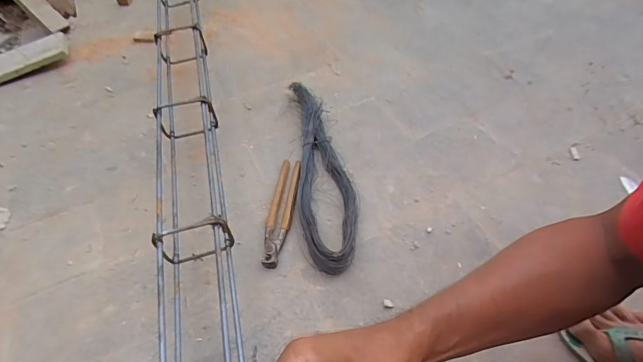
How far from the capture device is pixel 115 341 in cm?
57.8

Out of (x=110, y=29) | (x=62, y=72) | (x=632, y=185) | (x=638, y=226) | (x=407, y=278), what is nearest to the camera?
(x=638, y=226)

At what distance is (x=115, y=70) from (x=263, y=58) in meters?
0.374

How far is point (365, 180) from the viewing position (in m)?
0.732

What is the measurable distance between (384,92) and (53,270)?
70.9 centimetres

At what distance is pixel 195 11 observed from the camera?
1.054m

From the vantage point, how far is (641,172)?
0.705m

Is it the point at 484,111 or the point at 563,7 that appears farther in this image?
the point at 563,7

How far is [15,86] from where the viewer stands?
37.95 inches

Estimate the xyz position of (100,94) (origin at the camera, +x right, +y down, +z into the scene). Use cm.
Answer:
(-52.2, -20.4, 93.2)

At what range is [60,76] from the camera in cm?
97.6

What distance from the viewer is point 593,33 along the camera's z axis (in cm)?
100.1

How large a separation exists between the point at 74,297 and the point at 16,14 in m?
1.087

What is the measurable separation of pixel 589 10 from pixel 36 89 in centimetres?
145.0

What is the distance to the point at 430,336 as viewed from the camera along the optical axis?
0.313m

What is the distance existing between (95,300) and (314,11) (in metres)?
0.864

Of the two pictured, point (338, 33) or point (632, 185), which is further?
point (338, 33)

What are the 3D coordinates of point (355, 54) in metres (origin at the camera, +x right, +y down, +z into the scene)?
(0.082, -0.303, 0.946)

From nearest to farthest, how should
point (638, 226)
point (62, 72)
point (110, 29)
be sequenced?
1. point (638, 226)
2. point (62, 72)
3. point (110, 29)

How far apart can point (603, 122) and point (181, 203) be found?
0.850m

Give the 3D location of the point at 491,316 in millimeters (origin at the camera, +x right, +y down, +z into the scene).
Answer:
(145, 116, 338)

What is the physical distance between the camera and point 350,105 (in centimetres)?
86.7

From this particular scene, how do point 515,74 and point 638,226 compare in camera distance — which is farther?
point 515,74
